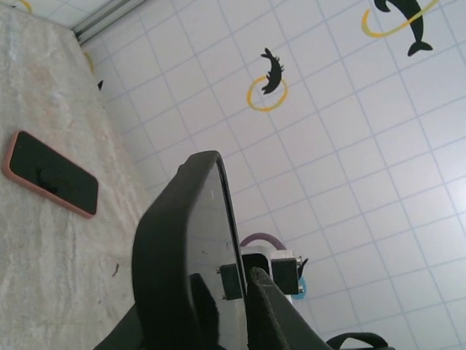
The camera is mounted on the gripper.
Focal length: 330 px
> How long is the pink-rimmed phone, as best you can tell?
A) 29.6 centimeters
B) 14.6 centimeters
B)
